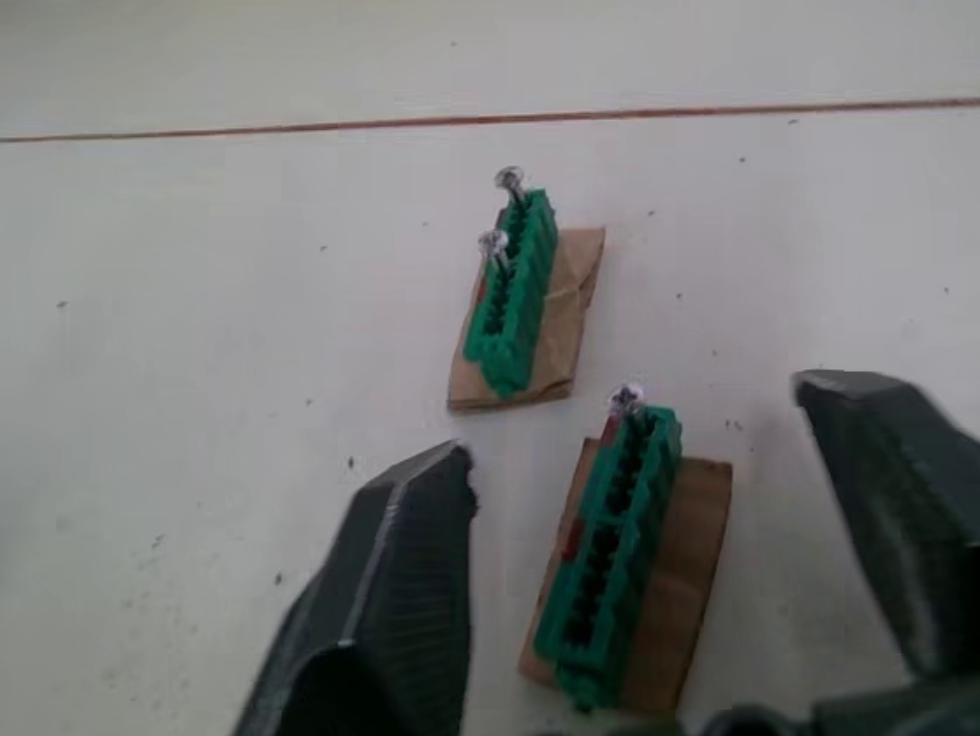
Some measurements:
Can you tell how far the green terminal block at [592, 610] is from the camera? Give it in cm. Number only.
9.5
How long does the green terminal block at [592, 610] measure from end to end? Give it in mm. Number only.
42
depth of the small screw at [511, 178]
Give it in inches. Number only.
5.1
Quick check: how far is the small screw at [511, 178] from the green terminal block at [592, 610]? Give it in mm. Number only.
79
